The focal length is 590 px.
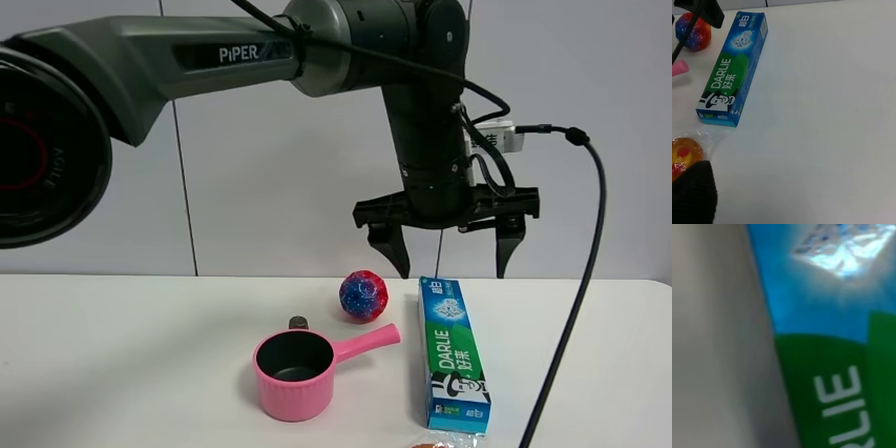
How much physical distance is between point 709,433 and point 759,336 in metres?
0.04

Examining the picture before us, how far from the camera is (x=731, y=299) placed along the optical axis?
22.7 centimetres

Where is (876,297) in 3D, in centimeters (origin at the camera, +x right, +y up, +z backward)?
(3.1, 1.3, -19.8)

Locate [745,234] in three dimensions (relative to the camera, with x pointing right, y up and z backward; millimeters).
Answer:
(-12, 33, -201)

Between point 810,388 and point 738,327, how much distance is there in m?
0.05

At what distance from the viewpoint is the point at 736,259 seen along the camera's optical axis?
227mm

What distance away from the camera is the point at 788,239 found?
0.20m

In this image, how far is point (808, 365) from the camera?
19.5 cm

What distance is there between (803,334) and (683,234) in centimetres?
6.3

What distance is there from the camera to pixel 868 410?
194 mm

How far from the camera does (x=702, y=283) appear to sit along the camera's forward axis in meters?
0.23

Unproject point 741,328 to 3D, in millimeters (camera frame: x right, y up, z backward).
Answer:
(-16, 3, -227)

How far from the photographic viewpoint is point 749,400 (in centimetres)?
22.6

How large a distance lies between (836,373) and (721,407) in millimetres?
52

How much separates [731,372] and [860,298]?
5.9 cm

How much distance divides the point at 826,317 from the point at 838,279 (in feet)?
0.04

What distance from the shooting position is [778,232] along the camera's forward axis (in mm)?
197

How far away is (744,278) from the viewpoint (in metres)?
0.23
